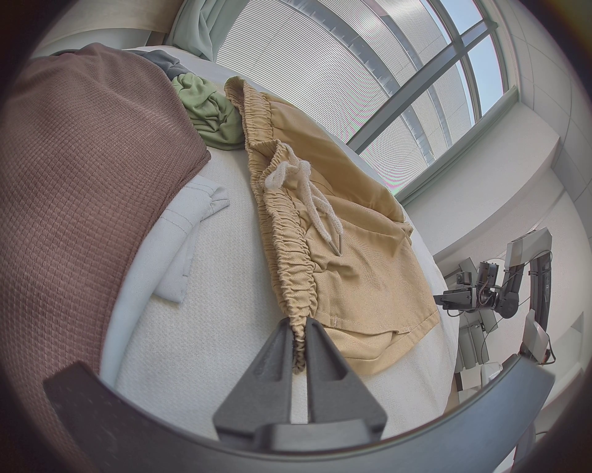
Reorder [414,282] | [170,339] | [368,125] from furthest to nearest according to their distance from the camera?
[368,125] → [414,282] → [170,339]

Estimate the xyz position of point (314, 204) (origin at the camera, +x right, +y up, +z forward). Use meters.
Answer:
(0.017, 0.029, 0.140)

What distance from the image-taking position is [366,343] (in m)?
0.100

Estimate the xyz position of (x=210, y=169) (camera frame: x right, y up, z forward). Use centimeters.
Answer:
(-7.3, 5.8, 12.0)

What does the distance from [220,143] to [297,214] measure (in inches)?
4.52

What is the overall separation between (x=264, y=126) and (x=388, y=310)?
23.6cm

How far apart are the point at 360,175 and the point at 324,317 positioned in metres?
0.192

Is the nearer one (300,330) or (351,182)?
(300,330)

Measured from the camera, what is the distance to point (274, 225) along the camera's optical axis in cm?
10.9

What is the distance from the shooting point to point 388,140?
1.225 metres

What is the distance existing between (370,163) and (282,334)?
68.40 inches

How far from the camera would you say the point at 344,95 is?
0.918m

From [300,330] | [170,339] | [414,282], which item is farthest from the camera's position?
[414,282]

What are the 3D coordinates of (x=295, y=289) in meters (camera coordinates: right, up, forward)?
(0.000, -0.031, 0.090)

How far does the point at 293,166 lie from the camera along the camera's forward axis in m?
0.128

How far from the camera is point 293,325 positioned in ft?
0.246

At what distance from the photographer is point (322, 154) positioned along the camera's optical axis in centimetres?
17.8

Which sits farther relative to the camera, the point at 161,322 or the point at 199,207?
the point at 199,207

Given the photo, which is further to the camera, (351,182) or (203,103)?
(351,182)

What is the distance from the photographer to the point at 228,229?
3.98 inches

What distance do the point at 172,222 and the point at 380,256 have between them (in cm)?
23.5

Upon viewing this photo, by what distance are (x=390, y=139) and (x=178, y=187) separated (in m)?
1.727

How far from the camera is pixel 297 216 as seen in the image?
12.6cm
